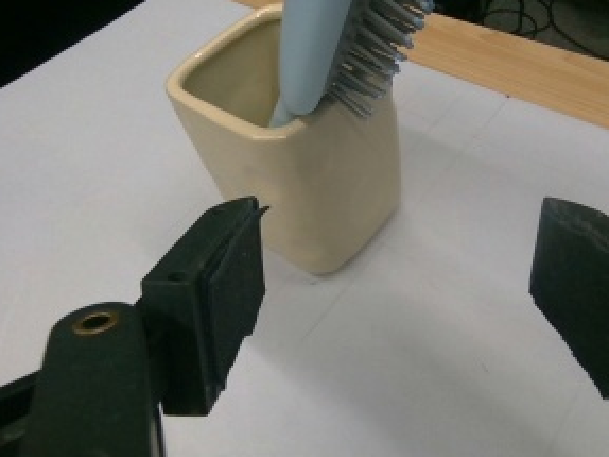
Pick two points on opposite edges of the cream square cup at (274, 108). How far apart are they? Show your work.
True size ≈ 12.4 cm
Edges: (215, 40), (377, 227)
Apparent size = √((377 − 215)² + (227 − 40)²) = 247 px
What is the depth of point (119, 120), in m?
0.366
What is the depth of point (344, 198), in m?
0.214
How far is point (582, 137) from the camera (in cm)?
29.6
